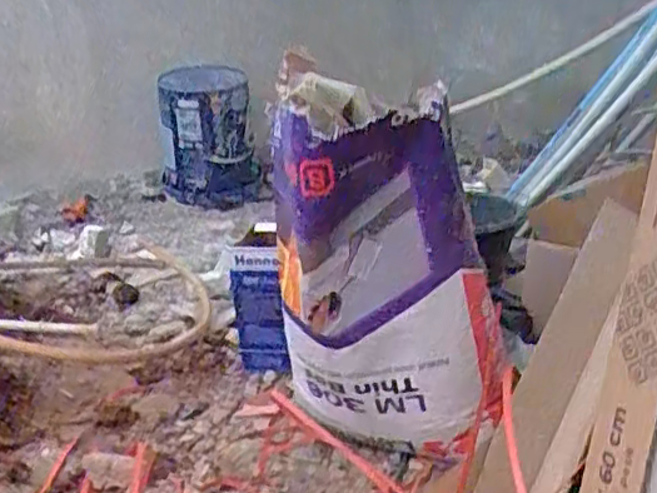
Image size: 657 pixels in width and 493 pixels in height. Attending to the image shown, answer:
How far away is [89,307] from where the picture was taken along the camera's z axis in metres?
1.674

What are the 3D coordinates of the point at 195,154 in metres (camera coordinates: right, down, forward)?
(-0.391, -0.272, 2.164)

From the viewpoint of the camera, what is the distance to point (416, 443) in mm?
949

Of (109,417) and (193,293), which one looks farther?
(193,293)

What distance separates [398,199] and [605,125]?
829mm

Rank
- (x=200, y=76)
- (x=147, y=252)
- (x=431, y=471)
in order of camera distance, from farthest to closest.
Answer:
(x=200, y=76)
(x=147, y=252)
(x=431, y=471)

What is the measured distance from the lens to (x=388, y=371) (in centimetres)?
90.0

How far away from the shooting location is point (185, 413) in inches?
45.94

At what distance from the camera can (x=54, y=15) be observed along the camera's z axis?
2281 millimetres

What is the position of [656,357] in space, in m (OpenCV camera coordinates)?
(0.293, 0.099, 0.639)

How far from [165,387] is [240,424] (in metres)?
0.183

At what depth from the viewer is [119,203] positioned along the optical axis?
236.1cm

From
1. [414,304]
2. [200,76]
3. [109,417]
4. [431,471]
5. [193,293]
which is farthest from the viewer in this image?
[200,76]

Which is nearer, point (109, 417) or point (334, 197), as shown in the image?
point (334, 197)

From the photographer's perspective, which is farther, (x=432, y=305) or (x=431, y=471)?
(x=431, y=471)

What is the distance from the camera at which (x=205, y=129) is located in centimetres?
213.1

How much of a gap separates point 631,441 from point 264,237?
0.738m

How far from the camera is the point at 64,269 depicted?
185.2 cm

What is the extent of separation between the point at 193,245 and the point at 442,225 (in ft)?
3.420

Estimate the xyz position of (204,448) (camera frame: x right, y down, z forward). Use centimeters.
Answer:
(-18.5, 30.2, 109.5)

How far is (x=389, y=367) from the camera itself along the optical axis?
0.899m

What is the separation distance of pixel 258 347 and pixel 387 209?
0.449m

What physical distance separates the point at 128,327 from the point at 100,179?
3.262ft
